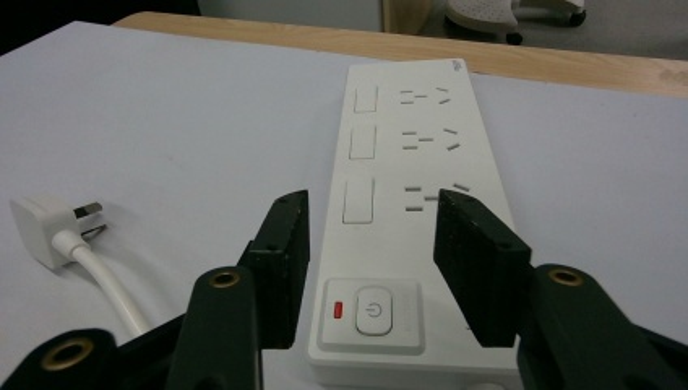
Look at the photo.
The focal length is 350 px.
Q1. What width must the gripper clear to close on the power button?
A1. 1.3 centimeters

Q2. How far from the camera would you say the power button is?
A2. 13.3 centimeters

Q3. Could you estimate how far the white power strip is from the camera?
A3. 20.1 centimeters

